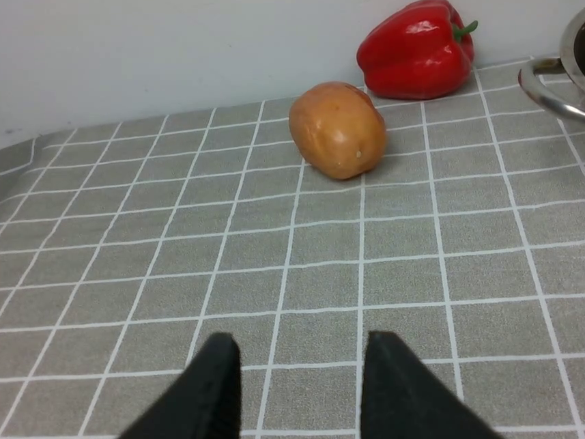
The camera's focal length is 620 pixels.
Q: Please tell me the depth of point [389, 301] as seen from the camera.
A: 33.6cm or so.
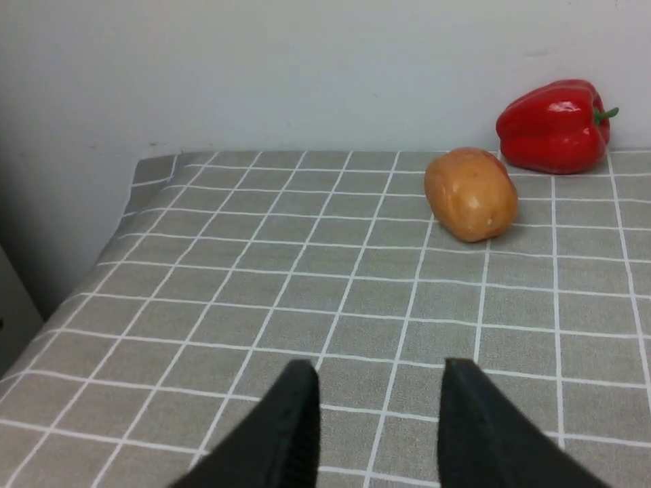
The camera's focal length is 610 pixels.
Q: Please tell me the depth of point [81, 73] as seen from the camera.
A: 61.7cm or so.
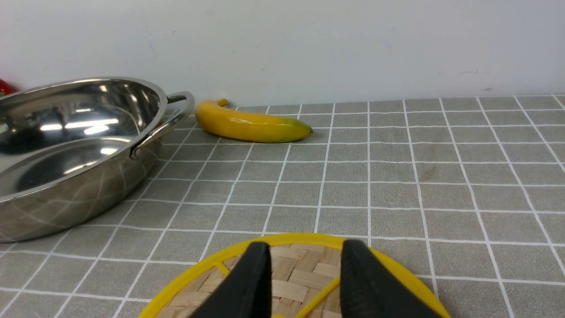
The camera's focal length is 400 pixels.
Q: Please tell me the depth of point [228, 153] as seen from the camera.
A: 48.6cm or so.
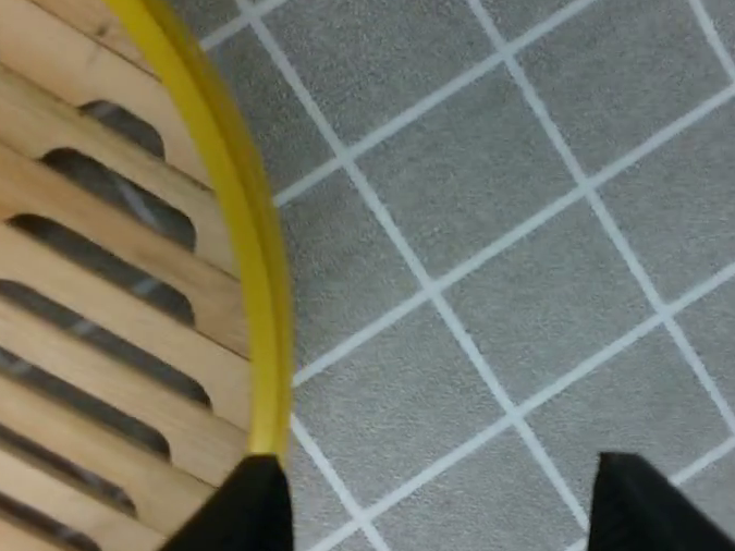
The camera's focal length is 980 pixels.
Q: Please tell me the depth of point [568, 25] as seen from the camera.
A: 23.9cm or so.
